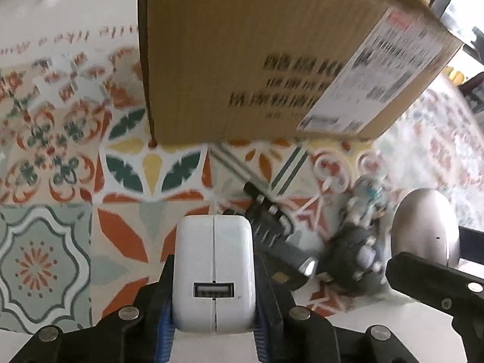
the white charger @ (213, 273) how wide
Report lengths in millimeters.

I'd say 28 millimeters.

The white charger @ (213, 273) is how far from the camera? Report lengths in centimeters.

It's roughly 9.0 centimeters from the lens.

